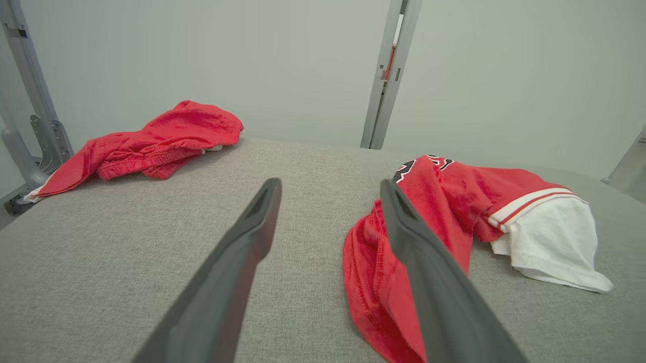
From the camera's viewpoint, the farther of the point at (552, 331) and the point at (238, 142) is the point at (238, 142).
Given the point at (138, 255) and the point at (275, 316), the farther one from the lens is the point at (138, 255).
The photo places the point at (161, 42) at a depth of 65.0 cm.
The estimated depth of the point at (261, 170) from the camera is 37.0 cm.
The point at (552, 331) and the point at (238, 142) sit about 49.3 cm from each other.
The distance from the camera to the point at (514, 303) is 22.8 cm.
